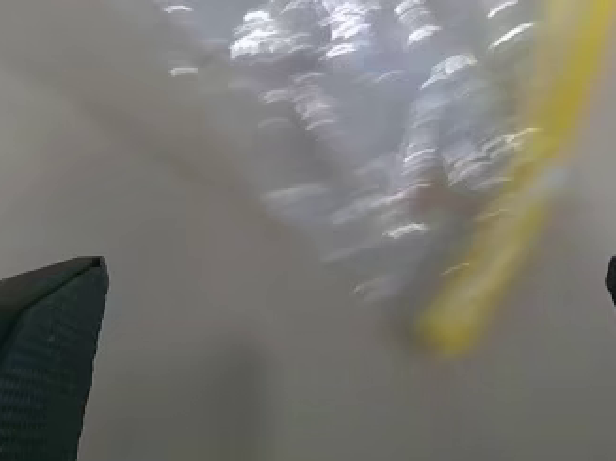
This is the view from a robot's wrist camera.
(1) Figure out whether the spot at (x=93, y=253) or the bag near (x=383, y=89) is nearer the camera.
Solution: The spot at (x=93, y=253).
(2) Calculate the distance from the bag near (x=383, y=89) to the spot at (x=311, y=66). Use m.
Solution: I'd say 0.018 meters.
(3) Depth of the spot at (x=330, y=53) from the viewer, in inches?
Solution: 6.3 inches.
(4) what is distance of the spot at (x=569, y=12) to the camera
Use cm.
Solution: 21.6 centimeters.
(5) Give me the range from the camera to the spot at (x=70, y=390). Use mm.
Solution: It's 85 millimeters away.
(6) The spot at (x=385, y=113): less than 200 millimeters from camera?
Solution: Yes.
